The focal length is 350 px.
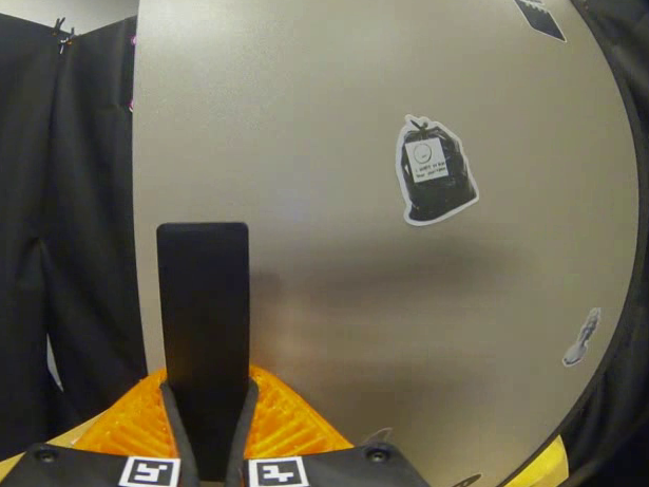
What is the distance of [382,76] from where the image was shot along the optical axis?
13.5 cm

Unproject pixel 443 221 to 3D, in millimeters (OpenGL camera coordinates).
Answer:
(52, 10, -138)

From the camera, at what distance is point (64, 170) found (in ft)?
1.73

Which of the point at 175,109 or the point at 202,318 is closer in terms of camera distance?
the point at 202,318

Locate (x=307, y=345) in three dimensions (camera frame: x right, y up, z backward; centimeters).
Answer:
(-0.5, -5.2, -14.6)

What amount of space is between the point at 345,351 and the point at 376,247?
0.05m

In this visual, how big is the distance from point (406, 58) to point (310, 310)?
0.447ft

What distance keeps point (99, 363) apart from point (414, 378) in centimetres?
73.9

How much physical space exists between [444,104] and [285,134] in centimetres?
7.6

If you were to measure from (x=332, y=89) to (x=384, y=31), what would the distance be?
47 mm

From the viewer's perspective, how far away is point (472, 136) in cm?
13.5

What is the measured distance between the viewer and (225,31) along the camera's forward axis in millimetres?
136

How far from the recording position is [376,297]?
0.471ft

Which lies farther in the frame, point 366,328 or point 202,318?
point 366,328

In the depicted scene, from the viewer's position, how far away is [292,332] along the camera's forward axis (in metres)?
0.15

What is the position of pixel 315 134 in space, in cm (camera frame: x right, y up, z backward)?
(-0.2, 5.2, -13.9)

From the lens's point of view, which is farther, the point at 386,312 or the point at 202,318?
the point at 386,312

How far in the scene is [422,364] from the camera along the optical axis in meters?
0.14

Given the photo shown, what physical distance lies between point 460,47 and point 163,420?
21.8cm

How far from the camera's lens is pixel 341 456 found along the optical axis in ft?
0.24

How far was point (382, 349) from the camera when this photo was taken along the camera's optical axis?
0.14m
